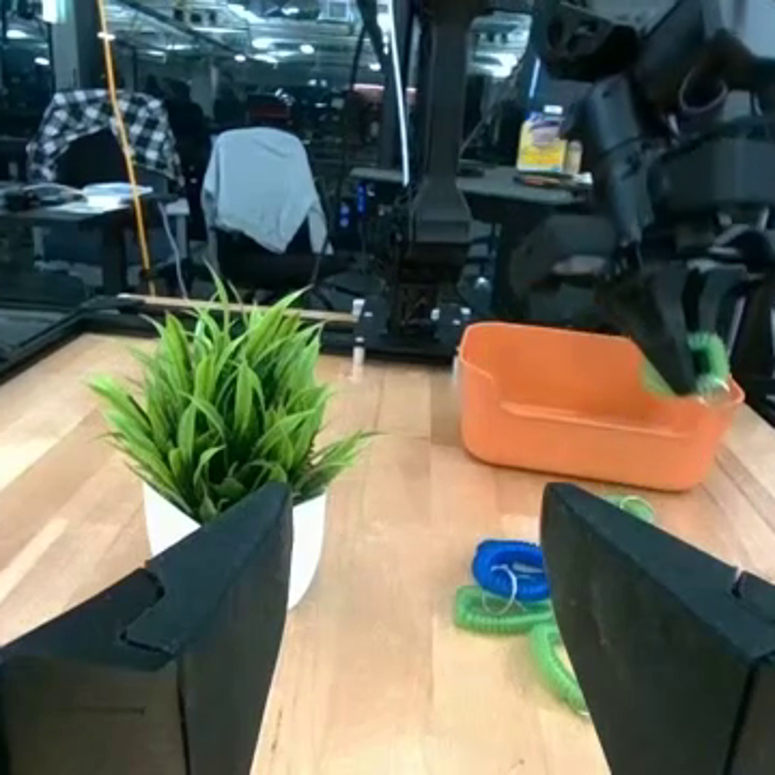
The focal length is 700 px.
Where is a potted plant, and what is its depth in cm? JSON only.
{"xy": [216, 420], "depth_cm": 29.2}
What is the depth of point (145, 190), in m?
1.34
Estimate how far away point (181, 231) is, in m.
1.38
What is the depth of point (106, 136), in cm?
162.2
